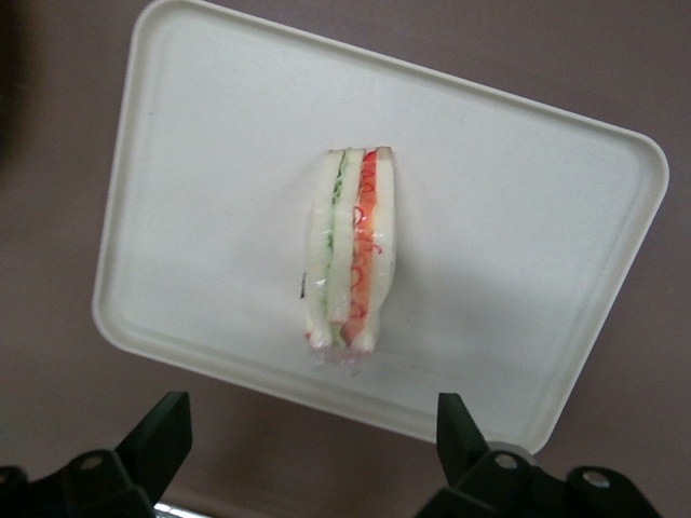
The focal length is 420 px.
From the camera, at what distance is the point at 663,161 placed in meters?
0.282

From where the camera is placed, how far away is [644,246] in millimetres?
298

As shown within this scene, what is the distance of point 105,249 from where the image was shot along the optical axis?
0.327 meters

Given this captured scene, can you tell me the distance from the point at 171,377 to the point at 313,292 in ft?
0.622

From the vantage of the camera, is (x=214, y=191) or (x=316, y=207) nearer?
(x=316, y=207)

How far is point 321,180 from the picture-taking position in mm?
281

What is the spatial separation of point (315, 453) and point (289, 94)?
290mm

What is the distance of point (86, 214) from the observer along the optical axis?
32.5cm

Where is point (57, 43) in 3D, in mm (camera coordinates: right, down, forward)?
(-207, -157, 297)

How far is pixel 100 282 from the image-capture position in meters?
0.331

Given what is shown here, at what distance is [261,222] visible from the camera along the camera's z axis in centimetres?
31.5

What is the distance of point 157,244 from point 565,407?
1.137ft

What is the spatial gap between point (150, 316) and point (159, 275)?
3.6cm

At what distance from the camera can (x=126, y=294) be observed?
0.336 meters

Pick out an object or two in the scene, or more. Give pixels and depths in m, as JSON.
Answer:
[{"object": "sandwich", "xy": [351, 260], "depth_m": 0.242}]

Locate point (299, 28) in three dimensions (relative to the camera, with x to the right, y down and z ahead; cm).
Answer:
(-3.3, -16.1, 28.3)

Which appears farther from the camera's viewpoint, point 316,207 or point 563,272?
point 563,272

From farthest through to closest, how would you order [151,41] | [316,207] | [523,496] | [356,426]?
1. [356,426]
2. [151,41]
3. [316,207]
4. [523,496]
